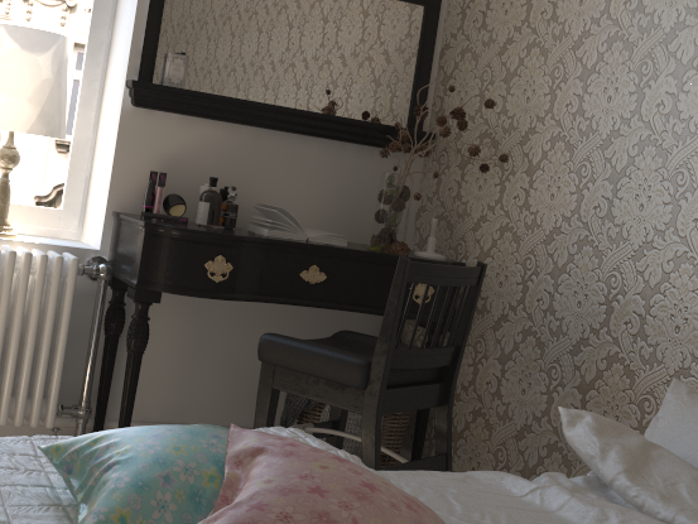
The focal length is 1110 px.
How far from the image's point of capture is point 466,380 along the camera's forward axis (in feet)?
11.9

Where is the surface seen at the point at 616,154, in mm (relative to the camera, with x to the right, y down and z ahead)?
(727, -296, 3118)

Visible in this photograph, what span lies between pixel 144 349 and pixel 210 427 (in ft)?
5.58

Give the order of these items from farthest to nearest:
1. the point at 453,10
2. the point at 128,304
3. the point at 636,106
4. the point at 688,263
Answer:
1. the point at 453,10
2. the point at 128,304
3. the point at 636,106
4. the point at 688,263

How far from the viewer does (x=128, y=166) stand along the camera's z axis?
3497mm

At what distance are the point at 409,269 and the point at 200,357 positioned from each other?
3.73 ft

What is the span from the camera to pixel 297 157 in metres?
3.76

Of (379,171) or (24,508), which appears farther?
(379,171)

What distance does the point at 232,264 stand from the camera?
3250 millimetres

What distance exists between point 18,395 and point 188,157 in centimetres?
92

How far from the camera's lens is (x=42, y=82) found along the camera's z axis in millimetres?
3281

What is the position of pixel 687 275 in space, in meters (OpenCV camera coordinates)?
(0.83, 0.03, 2.86)

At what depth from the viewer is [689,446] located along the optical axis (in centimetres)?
234

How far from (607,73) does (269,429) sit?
162 centimetres

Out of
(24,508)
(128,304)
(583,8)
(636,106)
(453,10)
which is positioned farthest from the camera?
(453,10)

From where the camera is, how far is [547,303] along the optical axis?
3321 millimetres

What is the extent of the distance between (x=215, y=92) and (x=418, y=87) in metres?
0.76

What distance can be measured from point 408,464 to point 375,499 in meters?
1.68

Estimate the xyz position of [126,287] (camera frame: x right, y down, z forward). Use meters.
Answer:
(-0.69, 0.08, 3.46)

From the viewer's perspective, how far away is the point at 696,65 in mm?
2888

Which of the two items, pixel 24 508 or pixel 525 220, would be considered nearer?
pixel 24 508

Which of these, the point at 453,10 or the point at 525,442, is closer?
the point at 525,442

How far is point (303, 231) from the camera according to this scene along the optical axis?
3.51 m
